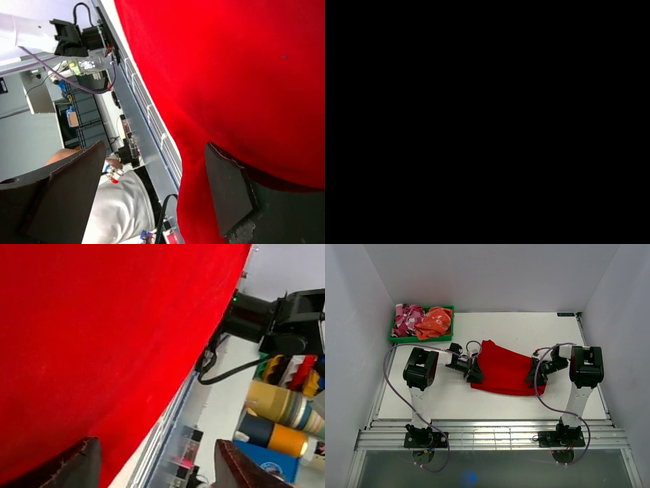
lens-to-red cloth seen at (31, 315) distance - 102 millimeters
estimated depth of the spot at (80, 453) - 122 millimeters
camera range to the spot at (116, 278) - 136 millimeters
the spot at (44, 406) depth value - 120 millimeters
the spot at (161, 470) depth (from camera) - 522 millimeters
